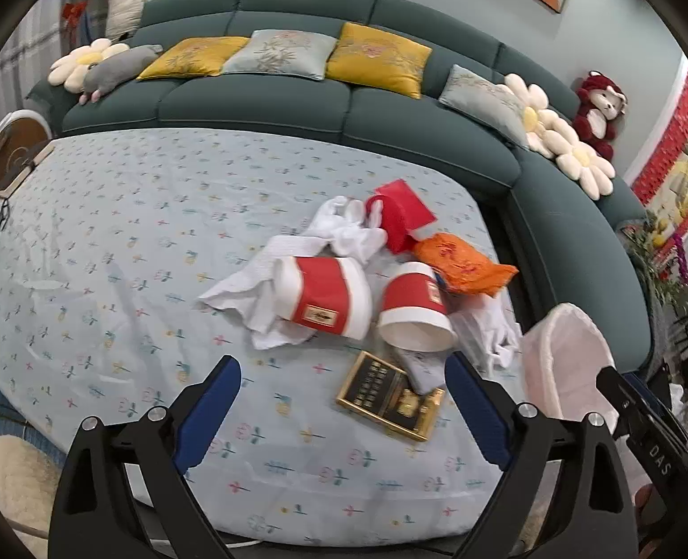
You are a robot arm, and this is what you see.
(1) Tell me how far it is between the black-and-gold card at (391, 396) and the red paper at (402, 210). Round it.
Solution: around 0.22 metres
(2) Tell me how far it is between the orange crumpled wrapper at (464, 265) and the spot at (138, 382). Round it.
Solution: around 0.38 metres
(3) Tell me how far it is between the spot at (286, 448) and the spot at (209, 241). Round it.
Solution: around 0.24 metres
